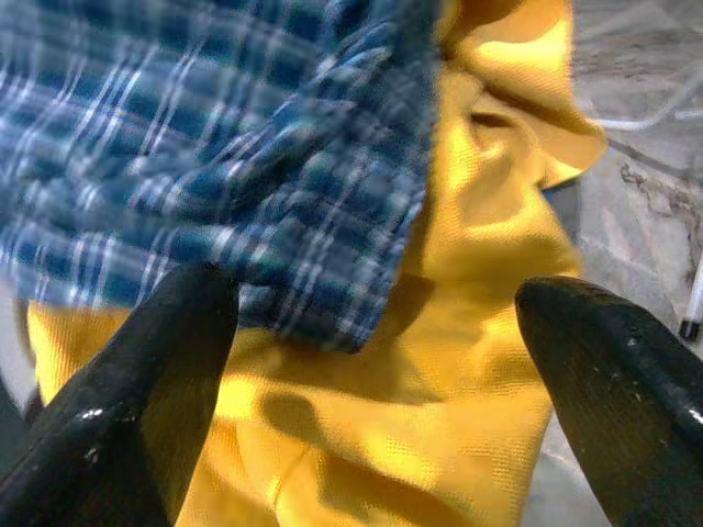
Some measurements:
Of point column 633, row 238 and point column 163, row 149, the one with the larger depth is point column 633, row 238.
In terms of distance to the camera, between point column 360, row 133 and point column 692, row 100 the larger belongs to point column 692, row 100.
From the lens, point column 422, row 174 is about 0.14 m away.
